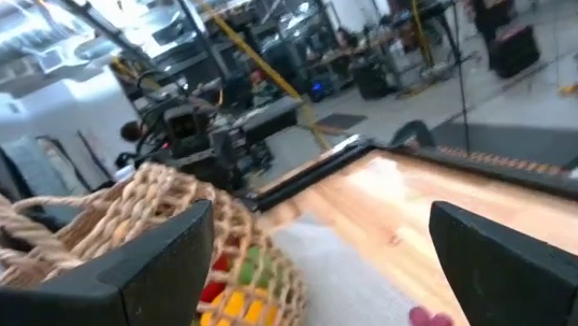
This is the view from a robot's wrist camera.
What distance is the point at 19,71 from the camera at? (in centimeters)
464.4 cm

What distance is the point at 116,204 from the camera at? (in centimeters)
28.1 cm

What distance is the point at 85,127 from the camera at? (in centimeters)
482.7 cm

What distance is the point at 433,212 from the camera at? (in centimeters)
10.7 cm

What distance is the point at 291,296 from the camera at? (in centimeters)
36.1 cm

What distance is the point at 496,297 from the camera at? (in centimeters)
7.8 cm

